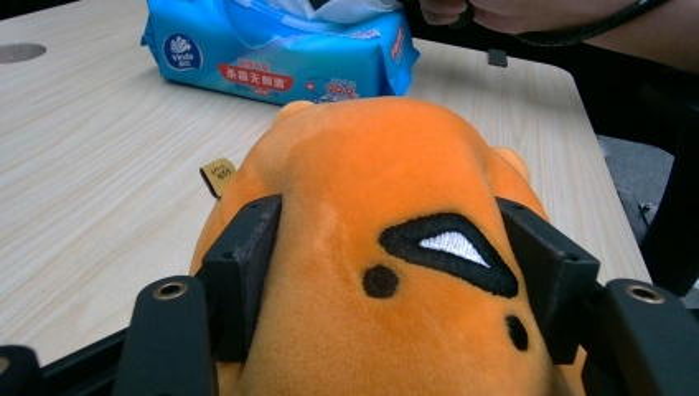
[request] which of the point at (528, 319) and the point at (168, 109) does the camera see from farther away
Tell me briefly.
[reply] The point at (168, 109) sits farther back.
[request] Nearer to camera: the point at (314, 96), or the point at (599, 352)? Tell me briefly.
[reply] The point at (599, 352).
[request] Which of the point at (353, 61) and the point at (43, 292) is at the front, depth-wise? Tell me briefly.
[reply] The point at (43, 292) is nearer the lens.
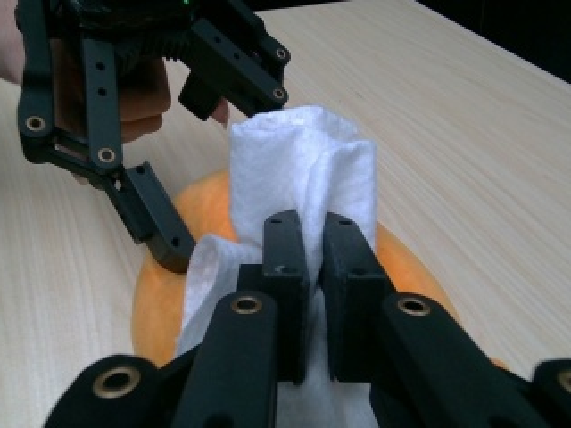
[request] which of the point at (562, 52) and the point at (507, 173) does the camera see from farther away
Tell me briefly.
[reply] The point at (562, 52) sits farther back.
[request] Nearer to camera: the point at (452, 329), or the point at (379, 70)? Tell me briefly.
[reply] The point at (452, 329).
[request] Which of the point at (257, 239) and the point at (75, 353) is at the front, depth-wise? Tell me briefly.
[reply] The point at (257, 239) is nearer the lens.
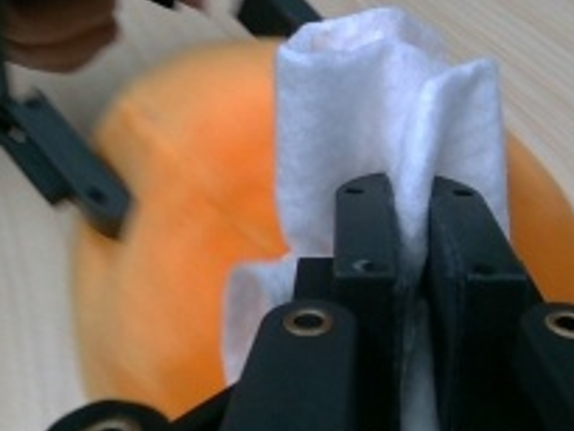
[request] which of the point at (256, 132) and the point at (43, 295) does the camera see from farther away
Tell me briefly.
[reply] The point at (43, 295) sits farther back.
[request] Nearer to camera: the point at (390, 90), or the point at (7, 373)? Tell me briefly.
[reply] The point at (390, 90).
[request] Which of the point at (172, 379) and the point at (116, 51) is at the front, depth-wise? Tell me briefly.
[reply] The point at (172, 379) is nearer the lens.
